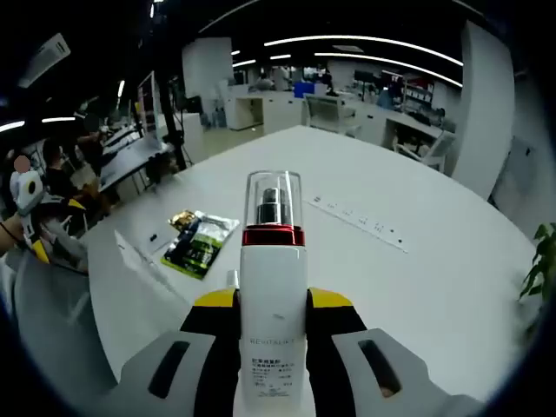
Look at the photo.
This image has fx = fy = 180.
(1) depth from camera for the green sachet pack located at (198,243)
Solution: 35.6cm
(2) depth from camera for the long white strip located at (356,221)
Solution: 38.8cm
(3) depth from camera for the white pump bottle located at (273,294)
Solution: 8.9cm
